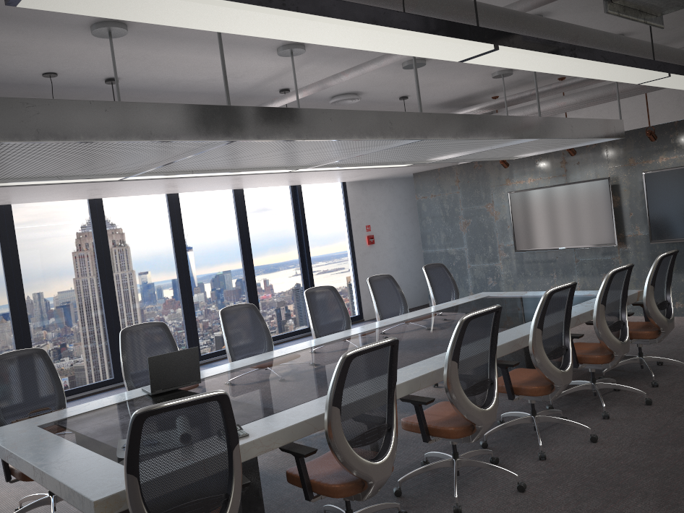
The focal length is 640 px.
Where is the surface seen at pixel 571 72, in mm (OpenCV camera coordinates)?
(1306, -1048, 3658)

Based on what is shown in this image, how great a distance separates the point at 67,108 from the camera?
290 cm

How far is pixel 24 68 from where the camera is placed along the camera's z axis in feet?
16.8

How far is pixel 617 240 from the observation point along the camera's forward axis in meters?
8.98

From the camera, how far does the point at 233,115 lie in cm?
350

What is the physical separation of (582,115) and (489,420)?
6.52m

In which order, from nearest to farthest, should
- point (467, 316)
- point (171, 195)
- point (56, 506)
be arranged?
point (467, 316), point (56, 506), point (171, 195)

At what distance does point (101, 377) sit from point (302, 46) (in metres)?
5.39

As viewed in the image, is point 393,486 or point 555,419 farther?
point 555,419

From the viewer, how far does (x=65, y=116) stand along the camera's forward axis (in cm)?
289

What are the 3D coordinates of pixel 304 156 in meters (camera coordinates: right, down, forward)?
(-0.28, -0.76, 4.83)

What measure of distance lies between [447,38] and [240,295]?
7824 millimetres

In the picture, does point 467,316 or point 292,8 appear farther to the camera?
point 467,316

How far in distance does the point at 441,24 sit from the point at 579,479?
9.61 feet

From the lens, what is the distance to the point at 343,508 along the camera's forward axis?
4034 millimetres

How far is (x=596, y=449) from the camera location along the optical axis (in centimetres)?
445

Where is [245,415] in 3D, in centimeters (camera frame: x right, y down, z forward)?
(-56, 91, 369)

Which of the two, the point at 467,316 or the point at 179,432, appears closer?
the point at 179,432

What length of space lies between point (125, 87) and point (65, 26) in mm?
1783

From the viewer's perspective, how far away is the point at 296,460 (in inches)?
131

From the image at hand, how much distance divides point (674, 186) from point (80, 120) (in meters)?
7.60

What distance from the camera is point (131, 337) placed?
17.2 ft

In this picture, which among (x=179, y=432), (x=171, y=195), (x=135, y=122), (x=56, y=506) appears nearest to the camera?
(x=179, y=432)
